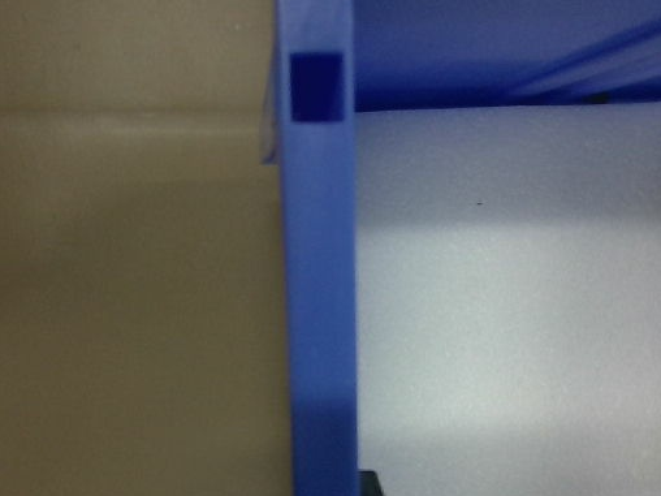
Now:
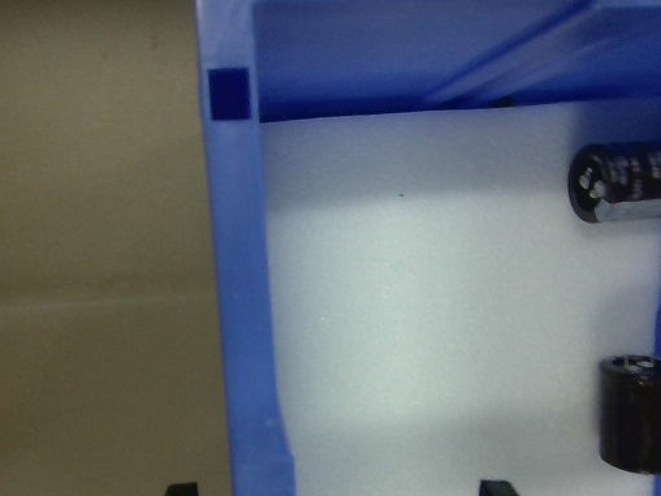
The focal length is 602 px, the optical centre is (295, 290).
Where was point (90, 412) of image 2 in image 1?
[110, 233]
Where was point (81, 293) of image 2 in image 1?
[106, 118]
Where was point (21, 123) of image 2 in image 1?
out of view
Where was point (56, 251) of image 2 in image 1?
[85, 77]
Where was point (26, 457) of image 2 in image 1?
[50, 272]
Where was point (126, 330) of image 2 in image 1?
[146, 156]
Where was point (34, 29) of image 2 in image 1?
out of view
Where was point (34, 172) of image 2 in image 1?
out of view
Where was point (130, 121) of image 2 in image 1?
out of view
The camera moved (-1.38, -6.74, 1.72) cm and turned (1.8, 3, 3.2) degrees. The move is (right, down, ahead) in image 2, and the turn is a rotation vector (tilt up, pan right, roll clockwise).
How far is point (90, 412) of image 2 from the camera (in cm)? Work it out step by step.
In image 1: (110, 233)
Lens distortion: small
Corrected for the turn = (110, 233) rotated by (-1.8, -3, -3.2) degrees = (73, 263)
Parallax in y = 263 - 412 = -149 px
Pixels from centre = 263 - 290 = -27 px
Depth = (focal length * move down - pixels from centre * move ahead) / parallax = (602 * (-6.74) - (-27) * 1.72) / (-149) = (-4057.48 - (-46.44)) / (-149) = -4011.04 / (-149) = 26.9 cm
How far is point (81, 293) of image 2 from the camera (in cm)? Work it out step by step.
In image 1: (106, 118)
Lens distortion: small
Corrected for the turn = (106, 118) rotated by (-1.8, -3, -3.2) degrees = (64, 147)
Parallax in y = 147 - 293 = -146 px
Pixels from centre = 147 - 290 = -143 px
Depth = (focal length * move down - pixels from centre * move ahead) / parallax = (602 * (-6.74) - (-143) * 1.72) / (-146) = (-4057.48 - (-245.96)) / (-146) = -3811.52 / (-146) = 26.1 cm
